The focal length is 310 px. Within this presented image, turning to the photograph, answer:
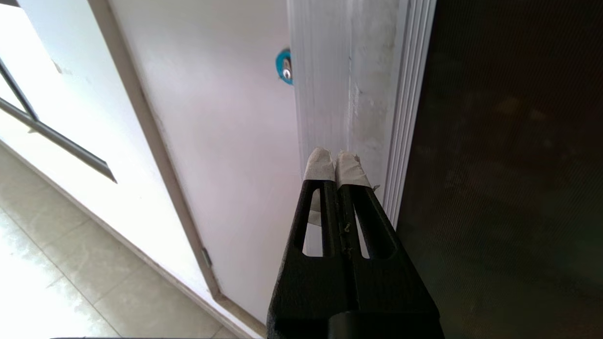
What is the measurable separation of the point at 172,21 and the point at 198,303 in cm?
128.6

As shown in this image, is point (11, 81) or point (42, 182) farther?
point (42, 182)

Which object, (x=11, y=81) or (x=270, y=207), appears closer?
(x=270, y=207)

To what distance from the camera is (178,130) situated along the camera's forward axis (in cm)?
75.5

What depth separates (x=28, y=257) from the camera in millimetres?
1787

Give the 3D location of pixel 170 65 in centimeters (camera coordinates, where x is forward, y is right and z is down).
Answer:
(63.2, -26.1, -20.7)

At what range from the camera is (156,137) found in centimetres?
83.9

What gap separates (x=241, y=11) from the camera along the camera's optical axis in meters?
0.454

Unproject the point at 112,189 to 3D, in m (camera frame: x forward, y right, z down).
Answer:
(1.325, -0.790, 0.084)

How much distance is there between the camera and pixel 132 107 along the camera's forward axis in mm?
774

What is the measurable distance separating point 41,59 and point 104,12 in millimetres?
809

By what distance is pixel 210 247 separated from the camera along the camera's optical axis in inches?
41.84

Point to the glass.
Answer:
(510, 166)

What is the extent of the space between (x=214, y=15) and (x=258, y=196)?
0.367 metres

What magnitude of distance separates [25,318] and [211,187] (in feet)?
4.717

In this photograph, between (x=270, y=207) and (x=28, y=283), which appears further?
(x=28, y=283)

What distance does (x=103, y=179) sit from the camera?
4.365 feet

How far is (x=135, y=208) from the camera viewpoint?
49.92 inches
